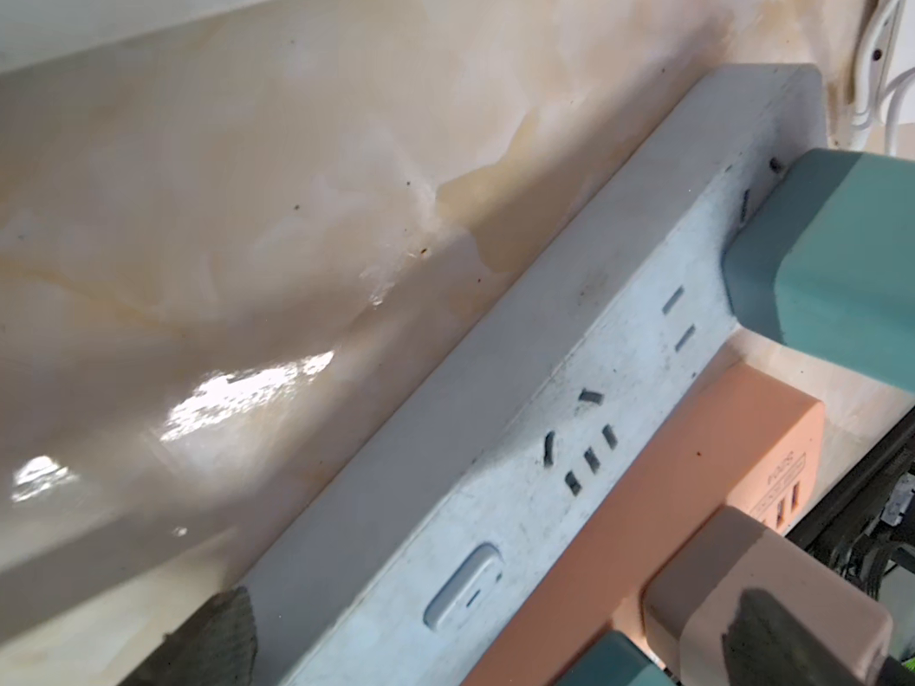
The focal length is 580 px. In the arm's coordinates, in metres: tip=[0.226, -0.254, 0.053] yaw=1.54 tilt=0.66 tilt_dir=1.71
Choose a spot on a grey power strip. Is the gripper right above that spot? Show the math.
Grey power strip: pixel (526, 449)
Spot straight below the gripper: (431, 570)
Gap right in the picture ≈ 0.023 m
Gap up in the picture ≈ 0.016 m
Picture right, in the arm's axes = (cos(yaw), sin(yaw)) = (cos(1.54), sin(1.54)) = (0.031, 1.000)
Picture up, in the arm's axes = (-sin(yaw), cos(yaw)) = (-1.000, 0.031)
Move = gap right · picture right + gap up · picture up = 0.023 · (0.031, 1.000) + 0.016 · (-1.000, 0.031) = (-0.015, 0.023) m
Target = tip + move = (0.226, -0.254) + (-0.015, 0.023) = (0.211, -0.231) m
Distance to move = √((-0.015)² + 0.023²) = 0.027 m
Lined up (within 0.02 m)? 0.027 ≥ 0.02, so no
